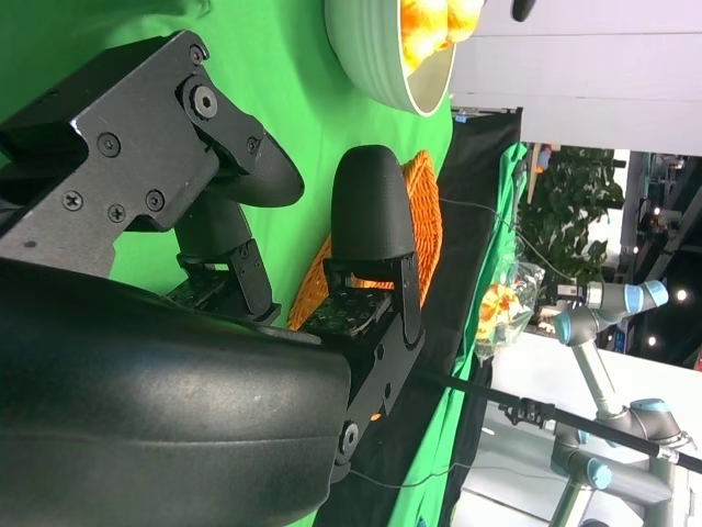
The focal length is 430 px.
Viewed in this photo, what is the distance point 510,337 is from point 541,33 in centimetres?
175.5

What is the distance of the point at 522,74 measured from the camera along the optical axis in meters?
2.288

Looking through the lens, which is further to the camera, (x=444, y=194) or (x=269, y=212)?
(x=444, y=194)

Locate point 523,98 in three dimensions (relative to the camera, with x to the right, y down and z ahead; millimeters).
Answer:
(947, -929, 2397)

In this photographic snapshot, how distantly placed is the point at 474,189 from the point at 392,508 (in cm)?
78.9

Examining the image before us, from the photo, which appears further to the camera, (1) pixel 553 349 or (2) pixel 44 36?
(1) pixel 553 349

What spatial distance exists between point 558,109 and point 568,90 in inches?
4.71

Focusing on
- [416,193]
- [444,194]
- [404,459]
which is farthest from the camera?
[444,194]

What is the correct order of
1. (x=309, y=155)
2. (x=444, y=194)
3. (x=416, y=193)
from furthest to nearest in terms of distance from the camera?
1. (x=444, y=194)
2. (x=416, y=193)
3. (x=309, y=155)

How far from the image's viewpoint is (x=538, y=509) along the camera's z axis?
170.5cm

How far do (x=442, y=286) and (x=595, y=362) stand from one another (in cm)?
81.8

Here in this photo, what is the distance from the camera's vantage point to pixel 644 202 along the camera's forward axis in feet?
18.732

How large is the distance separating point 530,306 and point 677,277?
5600 mm

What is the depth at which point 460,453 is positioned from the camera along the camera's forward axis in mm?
1164

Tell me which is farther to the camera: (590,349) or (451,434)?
(590,349)

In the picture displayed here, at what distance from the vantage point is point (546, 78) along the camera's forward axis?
2255 mm

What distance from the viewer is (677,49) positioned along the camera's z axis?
193.3cm

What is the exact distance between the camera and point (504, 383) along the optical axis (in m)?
1.934

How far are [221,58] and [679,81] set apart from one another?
2.506 m

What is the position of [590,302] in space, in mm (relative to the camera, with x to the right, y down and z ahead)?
(640, 110, 1157)

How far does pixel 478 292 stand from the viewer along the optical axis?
1.037m

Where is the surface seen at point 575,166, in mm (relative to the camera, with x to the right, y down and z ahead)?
(2229, -978, 4310)

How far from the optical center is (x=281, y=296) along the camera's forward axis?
419 mm
